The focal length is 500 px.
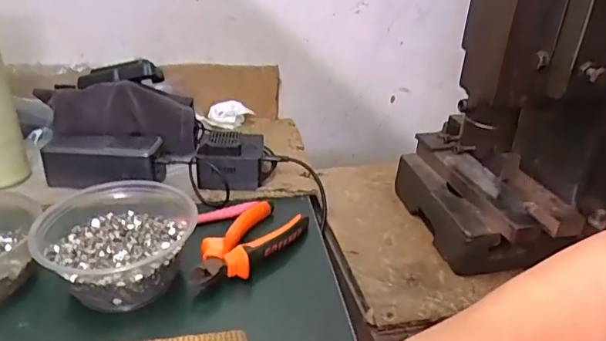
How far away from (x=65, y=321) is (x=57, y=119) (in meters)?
0.290

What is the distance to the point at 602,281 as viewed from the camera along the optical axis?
33.3cm

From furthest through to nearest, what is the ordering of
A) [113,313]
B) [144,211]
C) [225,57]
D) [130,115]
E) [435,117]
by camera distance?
1. [435,117]
2. [225,57]
3. [130,115]
4. [144,211]
5. [113,313]

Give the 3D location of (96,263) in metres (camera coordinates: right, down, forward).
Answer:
(-0.181, 0.081, 0.438)

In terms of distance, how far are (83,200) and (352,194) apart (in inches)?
12.63

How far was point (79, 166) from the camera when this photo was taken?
0.567 m

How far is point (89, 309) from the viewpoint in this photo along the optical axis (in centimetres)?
42.4

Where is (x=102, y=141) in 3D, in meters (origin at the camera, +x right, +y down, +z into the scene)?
(-0.243, -0.035, 0.605)

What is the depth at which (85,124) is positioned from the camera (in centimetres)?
61.5

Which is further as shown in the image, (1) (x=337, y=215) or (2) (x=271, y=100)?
(2) (x=271, y=100)

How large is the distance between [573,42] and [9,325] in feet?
1.688

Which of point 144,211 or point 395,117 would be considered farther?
point 395,117

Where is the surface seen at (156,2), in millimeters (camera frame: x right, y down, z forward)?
(-202, -232, 692)

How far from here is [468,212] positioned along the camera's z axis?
0.522 meters

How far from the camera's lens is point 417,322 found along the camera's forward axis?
0.454 meters

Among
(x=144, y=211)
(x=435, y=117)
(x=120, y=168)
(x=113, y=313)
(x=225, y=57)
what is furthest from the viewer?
(x=435, y=117)

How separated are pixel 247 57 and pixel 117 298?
0.433m

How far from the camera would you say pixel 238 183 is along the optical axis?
58.8 centimetres

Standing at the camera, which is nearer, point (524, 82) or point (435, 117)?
point (524, 82)

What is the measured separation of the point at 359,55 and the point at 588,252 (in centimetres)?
52.0

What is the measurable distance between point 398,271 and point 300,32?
42.1 cm

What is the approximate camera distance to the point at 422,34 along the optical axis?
73.9 centimetres

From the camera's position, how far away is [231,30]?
72.3 centimetres
